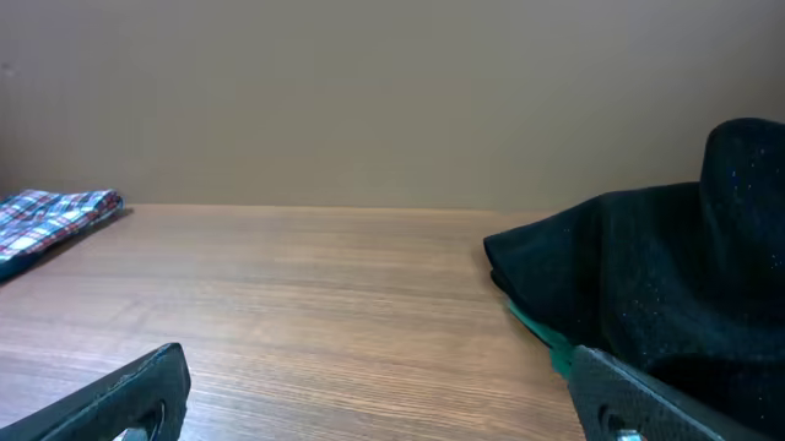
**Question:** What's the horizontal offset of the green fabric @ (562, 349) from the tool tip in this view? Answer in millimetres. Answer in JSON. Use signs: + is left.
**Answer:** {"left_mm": -145}

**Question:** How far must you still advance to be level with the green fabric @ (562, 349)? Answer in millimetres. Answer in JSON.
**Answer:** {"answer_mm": 187}

